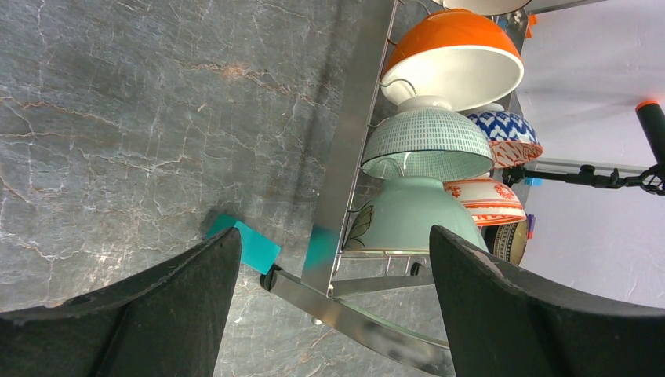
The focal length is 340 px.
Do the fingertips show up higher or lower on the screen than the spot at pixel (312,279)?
higher

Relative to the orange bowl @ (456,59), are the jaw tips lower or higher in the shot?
lower

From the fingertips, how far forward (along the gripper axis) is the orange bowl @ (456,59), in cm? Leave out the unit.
19.8

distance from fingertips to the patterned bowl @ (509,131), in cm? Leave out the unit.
26.1

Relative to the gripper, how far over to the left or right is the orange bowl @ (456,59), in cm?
10.8 to the right

